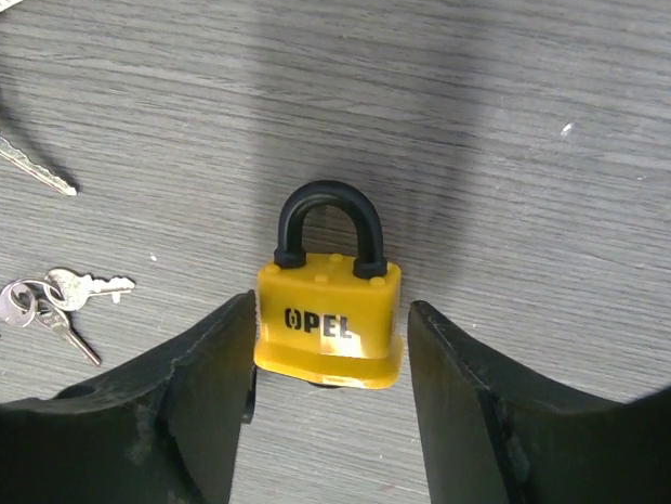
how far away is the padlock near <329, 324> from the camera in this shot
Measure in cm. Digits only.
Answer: 14.4
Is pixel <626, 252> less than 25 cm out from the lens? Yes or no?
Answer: Yes
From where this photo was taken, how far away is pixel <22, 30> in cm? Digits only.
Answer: 14.3
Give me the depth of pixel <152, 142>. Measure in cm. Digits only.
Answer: 15.4
